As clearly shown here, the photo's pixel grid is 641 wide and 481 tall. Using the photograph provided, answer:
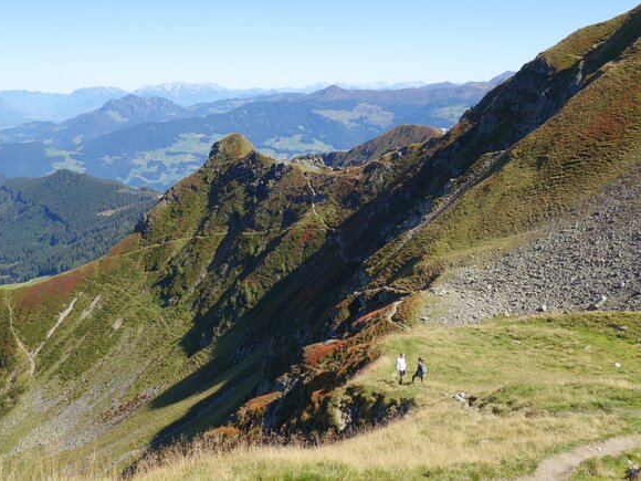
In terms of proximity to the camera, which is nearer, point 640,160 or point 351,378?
point 351,378

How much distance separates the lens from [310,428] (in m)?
30.2

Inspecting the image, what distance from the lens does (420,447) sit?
58.2ft

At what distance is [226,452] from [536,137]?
70691 millimetres

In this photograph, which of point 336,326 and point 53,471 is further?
point 336,326

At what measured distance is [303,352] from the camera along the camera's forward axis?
5249 cm

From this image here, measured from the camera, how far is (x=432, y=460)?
1562 centimetres

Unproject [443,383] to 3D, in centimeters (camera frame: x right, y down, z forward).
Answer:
(764, 879, 2840)

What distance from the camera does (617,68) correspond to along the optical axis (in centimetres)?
7426

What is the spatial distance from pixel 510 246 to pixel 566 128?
93.0 ft

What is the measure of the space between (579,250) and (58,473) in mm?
47732

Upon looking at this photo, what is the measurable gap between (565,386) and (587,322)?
13694 mm

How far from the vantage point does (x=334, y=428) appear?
28.0 m

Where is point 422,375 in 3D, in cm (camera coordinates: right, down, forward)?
(625, 819, 2804)

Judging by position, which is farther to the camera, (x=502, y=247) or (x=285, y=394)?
(x=502, y=247)

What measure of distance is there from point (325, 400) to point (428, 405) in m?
8.07

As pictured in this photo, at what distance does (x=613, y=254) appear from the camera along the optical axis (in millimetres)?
43352

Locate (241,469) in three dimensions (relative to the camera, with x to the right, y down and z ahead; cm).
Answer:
(-215, 633, 1314)

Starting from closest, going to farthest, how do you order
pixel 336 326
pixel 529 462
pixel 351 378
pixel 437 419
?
pixel 529 462 → pixel 437 419 → pixel 351 378 → pixel 336 326

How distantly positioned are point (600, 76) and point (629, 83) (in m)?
6.20

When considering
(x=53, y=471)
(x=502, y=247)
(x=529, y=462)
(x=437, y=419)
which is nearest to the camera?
(x=53, y=471)

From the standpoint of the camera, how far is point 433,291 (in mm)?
47279

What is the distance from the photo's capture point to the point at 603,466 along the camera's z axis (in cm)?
1519
